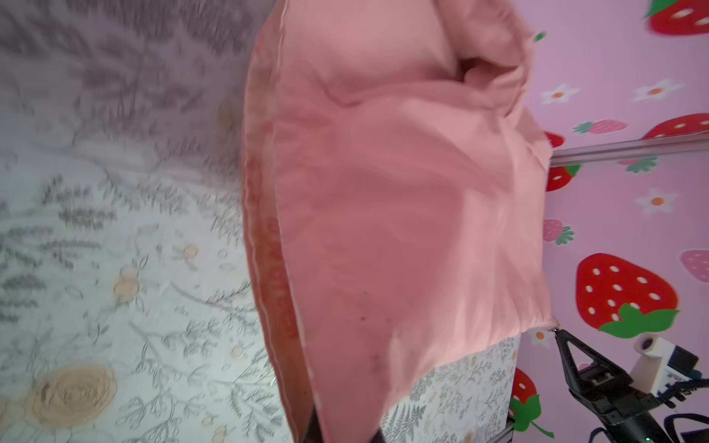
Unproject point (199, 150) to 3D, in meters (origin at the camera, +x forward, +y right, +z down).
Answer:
(0.182, -0.107, -0.057)

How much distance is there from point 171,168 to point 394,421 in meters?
0.397

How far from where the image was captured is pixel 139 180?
0.536ft

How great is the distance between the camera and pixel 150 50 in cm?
16.1

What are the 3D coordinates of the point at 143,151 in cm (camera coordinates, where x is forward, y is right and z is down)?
(16.3, -13.2, -5.0)

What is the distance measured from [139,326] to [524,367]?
883mm

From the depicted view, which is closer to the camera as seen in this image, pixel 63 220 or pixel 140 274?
pixel 63 220

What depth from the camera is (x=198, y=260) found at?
0.618 feet

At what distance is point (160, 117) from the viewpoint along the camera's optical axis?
16.7 centimetres

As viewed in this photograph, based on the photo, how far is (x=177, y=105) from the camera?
6.77 inches

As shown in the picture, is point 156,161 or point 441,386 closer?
point 156,161

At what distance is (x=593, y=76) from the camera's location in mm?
456

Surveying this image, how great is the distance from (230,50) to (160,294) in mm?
177

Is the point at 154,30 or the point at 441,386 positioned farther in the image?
the point at 441,386

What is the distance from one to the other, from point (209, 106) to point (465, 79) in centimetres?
24.8

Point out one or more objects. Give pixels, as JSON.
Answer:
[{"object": "jacket", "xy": [384, 230]}]

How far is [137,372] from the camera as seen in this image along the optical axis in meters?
0.172

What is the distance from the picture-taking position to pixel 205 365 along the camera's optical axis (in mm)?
198
